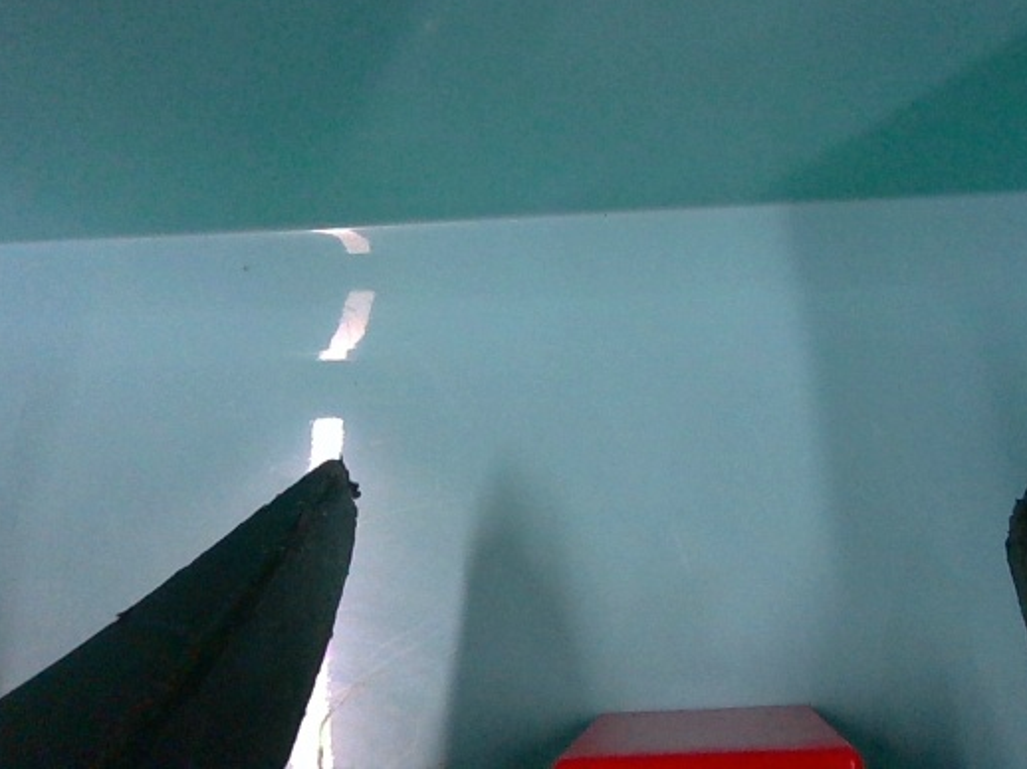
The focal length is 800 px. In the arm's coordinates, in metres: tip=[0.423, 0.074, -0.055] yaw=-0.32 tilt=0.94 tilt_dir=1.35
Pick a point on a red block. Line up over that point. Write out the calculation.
Red block: pixel (704, 734)
Spot straight below the gripper: (687, 516)
Error right in the picture ≈ 0.002 m
Error up in the picture ≈ -0.028 m
Picture right, in the arm's axes = (cos(yaw), sin(yaw)) = (cos(-0.32), sin(-0.32)) = (0.949, -0.315)
Picture up, in the arm's axes = (-sin(yaw), cos(yaw)) = (0.315, 0.949)
Move = error right * picture right + error up * picture up = 0.002 * (0.949, -0.315) + (-0.028) * (0.315, 0.949) = (-0.007, -0.027) m
Goal = tip + move = (0.423, 0.074) + (-0.007, -0.027) = (0.416, 0.047) m
Length of the move = sqrt((-0.007)^2 + (-0.027)^2) = 0.028 m
Already lined up (within 0.02 m)? 0.028 >= 0.02, so no
